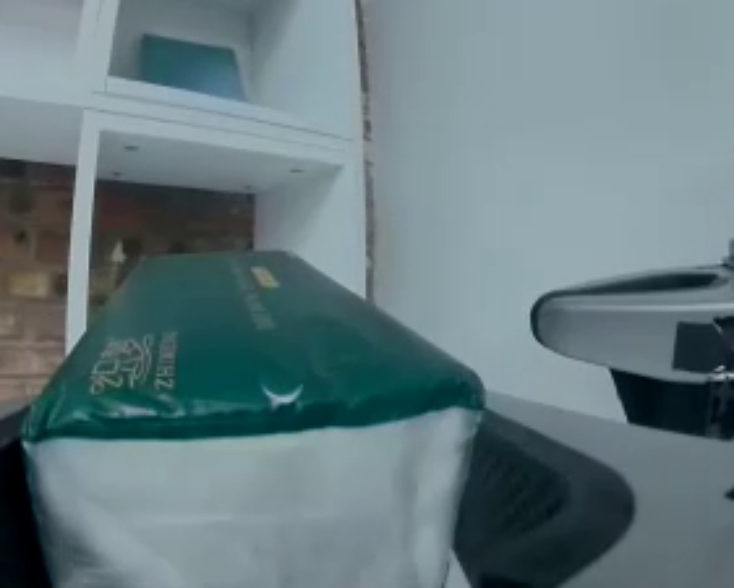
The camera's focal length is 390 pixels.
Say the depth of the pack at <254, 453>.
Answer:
6.2 centimetres
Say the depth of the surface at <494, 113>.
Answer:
67.5 centimetres
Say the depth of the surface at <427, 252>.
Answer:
80.6 centimetres
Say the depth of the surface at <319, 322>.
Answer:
8.9 centimetres
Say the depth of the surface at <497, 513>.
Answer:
8.0 centimetres
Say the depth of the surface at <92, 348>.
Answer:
7.0 centimetres
